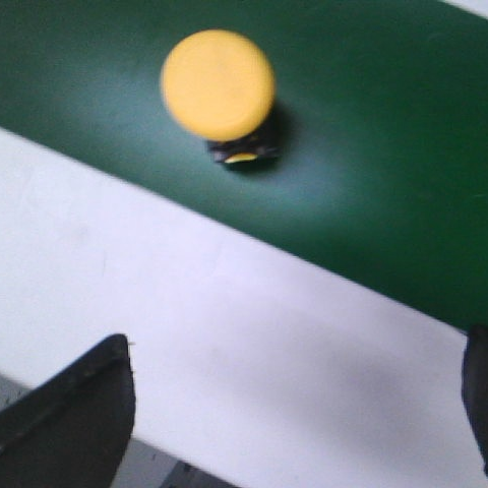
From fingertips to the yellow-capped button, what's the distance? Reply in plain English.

About 108 mm.

